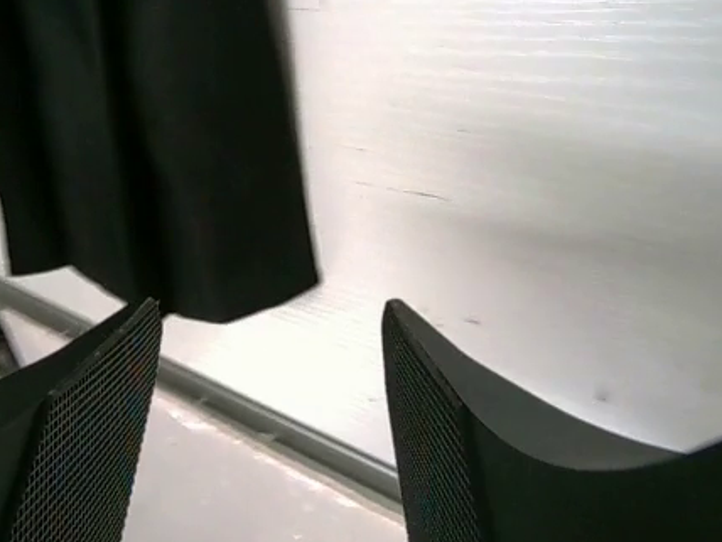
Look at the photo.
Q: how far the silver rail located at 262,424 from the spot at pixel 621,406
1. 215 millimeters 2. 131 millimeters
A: 1
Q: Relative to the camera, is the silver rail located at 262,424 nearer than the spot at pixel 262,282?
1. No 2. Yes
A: 1
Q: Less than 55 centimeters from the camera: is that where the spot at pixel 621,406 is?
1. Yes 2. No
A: 1
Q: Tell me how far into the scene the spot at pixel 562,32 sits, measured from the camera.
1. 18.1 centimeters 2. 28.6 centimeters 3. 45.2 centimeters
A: 1
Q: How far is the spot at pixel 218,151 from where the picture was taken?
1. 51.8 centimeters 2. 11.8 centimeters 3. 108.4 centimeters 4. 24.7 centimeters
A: 4
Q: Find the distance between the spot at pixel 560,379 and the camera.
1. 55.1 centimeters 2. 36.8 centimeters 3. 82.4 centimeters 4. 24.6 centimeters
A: 4
